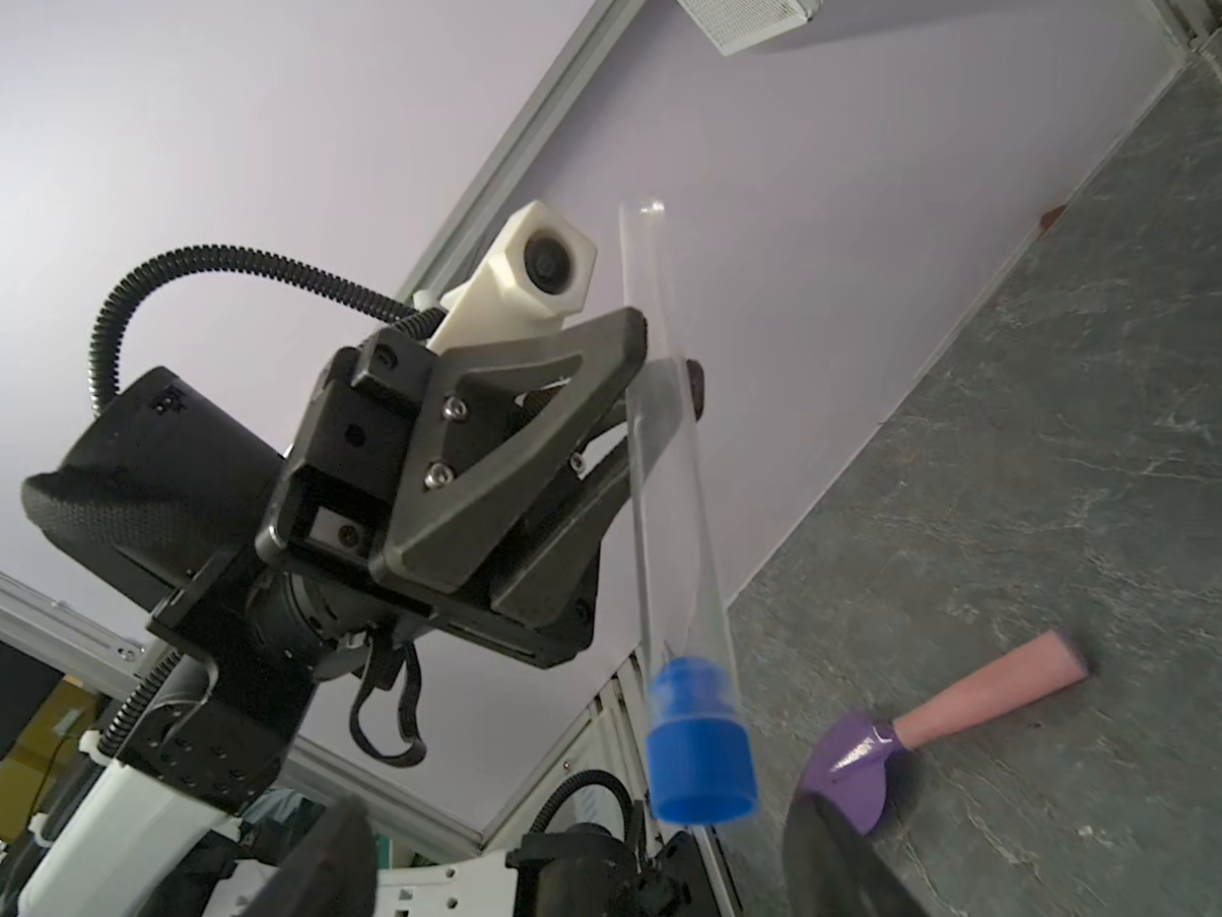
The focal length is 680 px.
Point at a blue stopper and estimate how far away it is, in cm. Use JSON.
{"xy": [701, 757], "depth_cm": 9.4}
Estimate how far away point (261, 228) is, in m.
0.54
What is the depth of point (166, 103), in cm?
51.0
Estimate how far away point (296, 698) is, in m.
0.25
